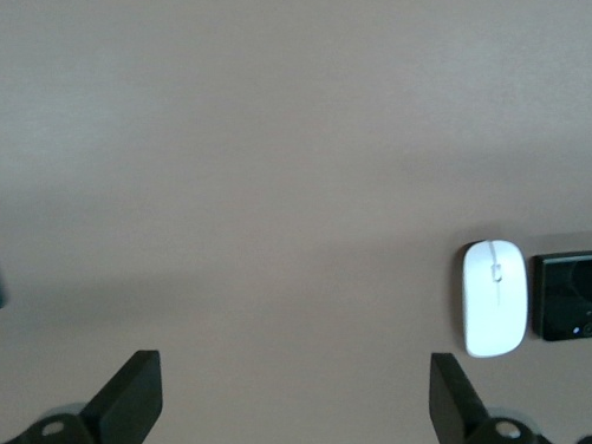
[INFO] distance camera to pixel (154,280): 407 mm
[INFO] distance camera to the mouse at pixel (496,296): 404 mm
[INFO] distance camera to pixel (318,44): 378 mm
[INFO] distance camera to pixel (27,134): 380 mm
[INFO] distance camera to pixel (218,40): 374 mm
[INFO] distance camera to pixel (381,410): 441 mm
